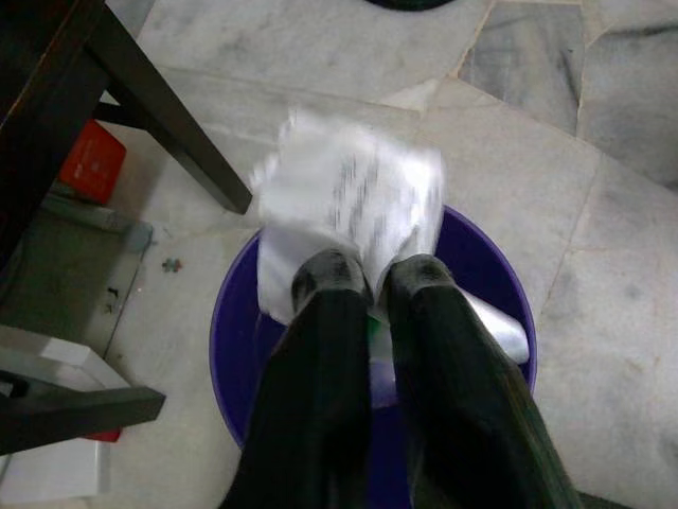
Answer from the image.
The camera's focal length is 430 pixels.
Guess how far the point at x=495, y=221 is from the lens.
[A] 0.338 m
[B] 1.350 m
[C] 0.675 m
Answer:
[C]
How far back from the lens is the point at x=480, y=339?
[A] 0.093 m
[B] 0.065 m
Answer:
[B]
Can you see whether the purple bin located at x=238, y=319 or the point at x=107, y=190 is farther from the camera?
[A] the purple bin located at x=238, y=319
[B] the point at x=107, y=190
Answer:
[B]
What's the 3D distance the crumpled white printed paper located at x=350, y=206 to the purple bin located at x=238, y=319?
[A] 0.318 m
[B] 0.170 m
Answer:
[A]
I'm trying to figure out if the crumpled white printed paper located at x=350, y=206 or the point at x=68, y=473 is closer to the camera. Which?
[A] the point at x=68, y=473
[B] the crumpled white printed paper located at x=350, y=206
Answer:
[B]
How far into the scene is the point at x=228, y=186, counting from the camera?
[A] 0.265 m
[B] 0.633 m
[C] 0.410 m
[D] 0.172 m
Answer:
[B]
